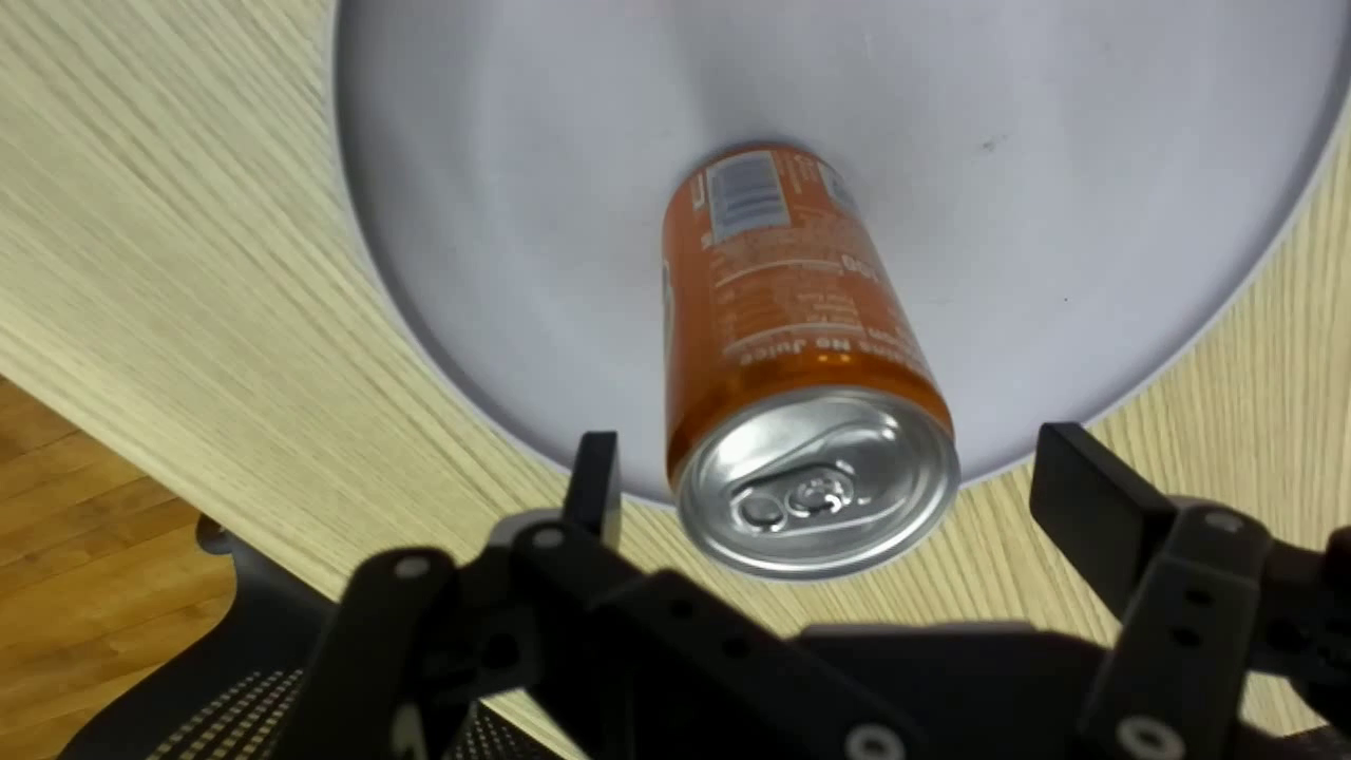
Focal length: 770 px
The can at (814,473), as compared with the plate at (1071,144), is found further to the left in the image.
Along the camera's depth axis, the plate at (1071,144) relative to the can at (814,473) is farther.
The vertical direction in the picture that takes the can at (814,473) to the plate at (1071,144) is up.
